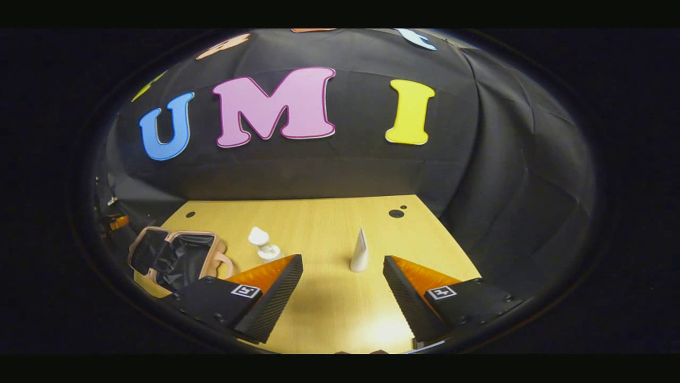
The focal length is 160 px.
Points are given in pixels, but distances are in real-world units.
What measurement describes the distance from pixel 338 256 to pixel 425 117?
22.53 inches

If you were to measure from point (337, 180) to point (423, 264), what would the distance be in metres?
0.429

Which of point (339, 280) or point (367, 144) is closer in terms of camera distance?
point (339, 280)

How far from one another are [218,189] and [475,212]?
1.167 m

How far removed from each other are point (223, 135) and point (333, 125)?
36.7cm

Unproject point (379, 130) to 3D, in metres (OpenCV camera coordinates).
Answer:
(0.123, -0.264, 0.443)

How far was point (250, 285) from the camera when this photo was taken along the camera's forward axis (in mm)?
79

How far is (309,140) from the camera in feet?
1.471

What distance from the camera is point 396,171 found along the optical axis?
0.572 meters

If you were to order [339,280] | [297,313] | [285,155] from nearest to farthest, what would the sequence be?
[297,313], [339,280], [285,155]

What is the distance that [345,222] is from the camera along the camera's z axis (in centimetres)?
52.8

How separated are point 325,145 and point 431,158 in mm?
406

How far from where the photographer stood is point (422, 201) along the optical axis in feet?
2.304

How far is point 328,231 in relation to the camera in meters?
0.491

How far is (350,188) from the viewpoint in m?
0.615

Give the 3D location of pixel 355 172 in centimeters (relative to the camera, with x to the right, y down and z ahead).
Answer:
(5.4, -12.7, 56.1)

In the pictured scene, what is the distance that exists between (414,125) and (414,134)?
0.041m

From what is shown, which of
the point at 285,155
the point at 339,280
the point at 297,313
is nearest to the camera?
the point at 297,313

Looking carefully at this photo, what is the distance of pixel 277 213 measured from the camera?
22.08 inches

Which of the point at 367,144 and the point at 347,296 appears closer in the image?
the point at 347,296

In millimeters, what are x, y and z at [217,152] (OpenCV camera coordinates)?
(-440, -207, 404)

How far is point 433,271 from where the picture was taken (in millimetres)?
100

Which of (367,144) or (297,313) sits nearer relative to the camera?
(297,313)
